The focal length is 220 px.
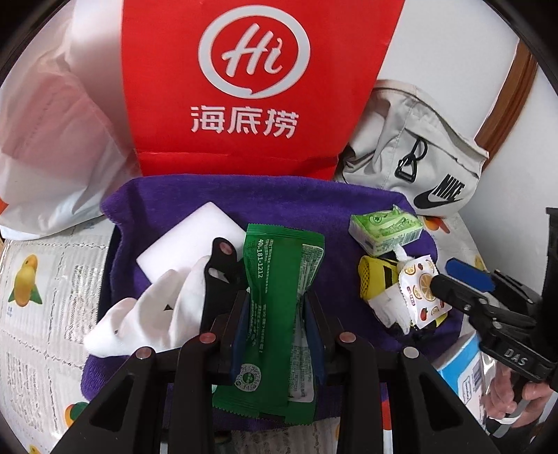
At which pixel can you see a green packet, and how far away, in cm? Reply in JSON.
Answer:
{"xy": [279, 314], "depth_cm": 10.5}

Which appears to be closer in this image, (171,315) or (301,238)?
(171,315)

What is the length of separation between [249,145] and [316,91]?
0.081 m

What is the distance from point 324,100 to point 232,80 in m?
0.082

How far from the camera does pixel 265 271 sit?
115 mm

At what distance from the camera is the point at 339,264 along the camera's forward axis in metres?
0.211

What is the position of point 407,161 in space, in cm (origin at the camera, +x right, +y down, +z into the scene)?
(17.3, -10.6, 22.7)

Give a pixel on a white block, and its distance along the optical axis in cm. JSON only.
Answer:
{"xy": [188, 241], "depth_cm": 14.6}

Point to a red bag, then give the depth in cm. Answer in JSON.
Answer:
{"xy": [258, 87], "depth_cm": 14.1}

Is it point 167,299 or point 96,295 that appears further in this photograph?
point 96,295

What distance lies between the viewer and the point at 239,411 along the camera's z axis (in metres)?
0.075

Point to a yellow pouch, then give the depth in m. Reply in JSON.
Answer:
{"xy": [375, 279], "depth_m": 0.183}

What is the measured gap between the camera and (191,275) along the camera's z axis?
0.124 m

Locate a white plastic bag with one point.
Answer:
(52, 139)

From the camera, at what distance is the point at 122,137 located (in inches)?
6.57

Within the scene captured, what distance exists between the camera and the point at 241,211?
0.216 m

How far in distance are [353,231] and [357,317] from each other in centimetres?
9.5

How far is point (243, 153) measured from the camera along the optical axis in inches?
7.73

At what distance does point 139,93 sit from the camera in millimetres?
122

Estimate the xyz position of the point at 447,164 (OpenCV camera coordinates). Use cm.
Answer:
(25.1, -11.4, 22.1)

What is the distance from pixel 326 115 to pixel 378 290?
168 mm

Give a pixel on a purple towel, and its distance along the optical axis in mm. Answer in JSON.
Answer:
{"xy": [307, 209], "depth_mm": 238}

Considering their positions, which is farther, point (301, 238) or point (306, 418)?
point (301, 238)
